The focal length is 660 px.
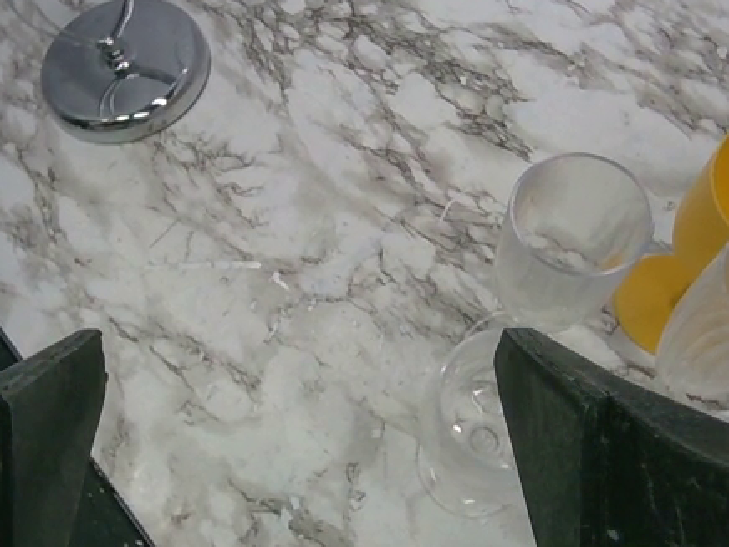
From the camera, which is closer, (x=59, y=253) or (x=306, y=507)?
(x=306, y=507)

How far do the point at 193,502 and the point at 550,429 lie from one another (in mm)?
356

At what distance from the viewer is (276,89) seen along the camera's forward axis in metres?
0.54

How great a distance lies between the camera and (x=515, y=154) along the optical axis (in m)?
0.50

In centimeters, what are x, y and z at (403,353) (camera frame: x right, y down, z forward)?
(2.6, 5.4, 44.9)

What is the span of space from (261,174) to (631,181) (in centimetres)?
31.7

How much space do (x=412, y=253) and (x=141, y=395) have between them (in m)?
0.21

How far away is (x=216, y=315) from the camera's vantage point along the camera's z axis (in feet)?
1.54

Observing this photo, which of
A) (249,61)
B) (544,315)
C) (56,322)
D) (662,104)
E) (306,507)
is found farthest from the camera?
(249,61)

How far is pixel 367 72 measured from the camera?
0.54 metres

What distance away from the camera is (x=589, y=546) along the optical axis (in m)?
0.10

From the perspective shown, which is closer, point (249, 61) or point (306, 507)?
point (306, 507)

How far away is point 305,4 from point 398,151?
17.7 cm

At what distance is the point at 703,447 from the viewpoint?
3.19 inches

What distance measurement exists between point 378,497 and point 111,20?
45.1 centimetres

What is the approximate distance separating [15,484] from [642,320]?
416mm

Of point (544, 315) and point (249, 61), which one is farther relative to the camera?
point (249, 61)

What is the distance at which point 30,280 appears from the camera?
0.49 meters

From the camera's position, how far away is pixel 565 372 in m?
0.11

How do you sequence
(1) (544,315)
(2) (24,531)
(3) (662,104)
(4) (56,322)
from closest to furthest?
(2) (24,531) → (1) (544,315) → (4) (56,322) → (3) (662,104)

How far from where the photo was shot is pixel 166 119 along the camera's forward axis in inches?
20.91

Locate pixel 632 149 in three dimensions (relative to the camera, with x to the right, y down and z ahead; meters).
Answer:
(0.200, -0.093, 0.498)

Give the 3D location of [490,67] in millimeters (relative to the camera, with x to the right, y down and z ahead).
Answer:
(102, -167, 536)
